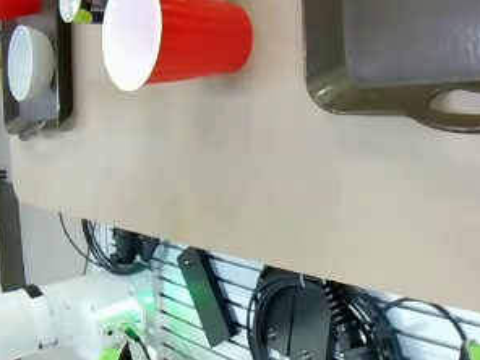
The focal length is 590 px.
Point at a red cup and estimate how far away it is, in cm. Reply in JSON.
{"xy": [167, 33], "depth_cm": 43.5}
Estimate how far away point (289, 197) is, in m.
0.50
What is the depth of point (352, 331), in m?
0.62
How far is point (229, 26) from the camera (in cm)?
49.0
